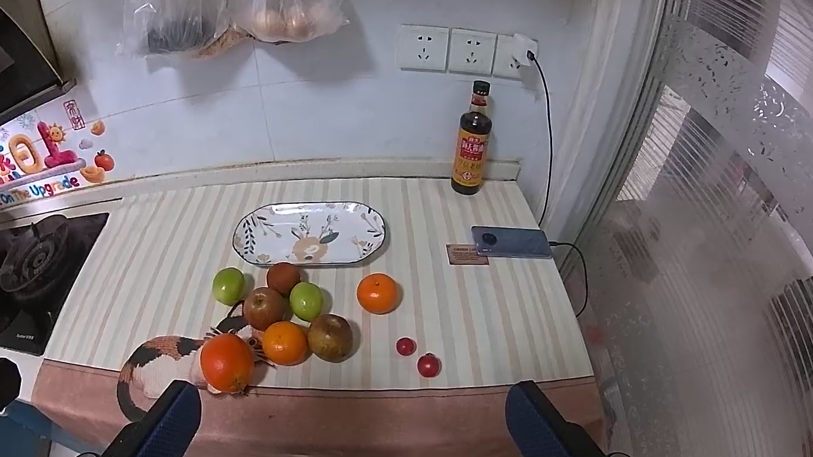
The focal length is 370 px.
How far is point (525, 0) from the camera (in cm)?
44.9
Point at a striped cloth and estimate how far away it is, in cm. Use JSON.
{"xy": [498, 324], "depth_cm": 54.5}
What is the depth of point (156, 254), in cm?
66.5
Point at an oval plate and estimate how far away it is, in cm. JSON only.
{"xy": [297, 232], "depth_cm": 67.1}
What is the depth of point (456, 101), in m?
0.638
